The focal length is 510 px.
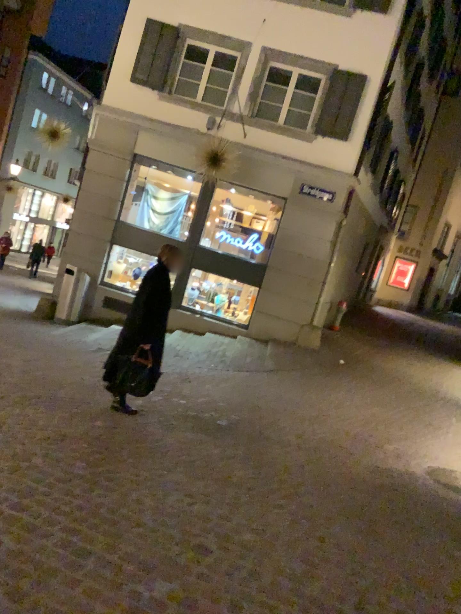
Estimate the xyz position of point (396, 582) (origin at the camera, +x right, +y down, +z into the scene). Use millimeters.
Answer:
(879, 1494, 2707)

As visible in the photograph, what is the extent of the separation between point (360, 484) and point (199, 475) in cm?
135

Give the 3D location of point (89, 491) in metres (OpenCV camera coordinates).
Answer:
(-0.79, 1.08, 2.89)

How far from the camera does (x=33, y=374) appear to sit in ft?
16.2

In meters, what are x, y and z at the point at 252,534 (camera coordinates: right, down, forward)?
(0.12, 1.29, 2.82)

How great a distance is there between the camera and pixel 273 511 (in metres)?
3.19

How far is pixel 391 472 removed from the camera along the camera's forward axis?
4.48m

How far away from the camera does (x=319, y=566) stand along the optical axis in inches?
105

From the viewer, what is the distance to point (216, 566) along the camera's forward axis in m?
2.44

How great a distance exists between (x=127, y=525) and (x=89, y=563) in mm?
399

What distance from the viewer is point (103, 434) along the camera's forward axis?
385 centimetres

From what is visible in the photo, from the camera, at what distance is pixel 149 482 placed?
10.5 ft

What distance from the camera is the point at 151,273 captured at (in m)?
4.38

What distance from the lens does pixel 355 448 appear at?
16.1 ft

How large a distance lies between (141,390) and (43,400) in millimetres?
821
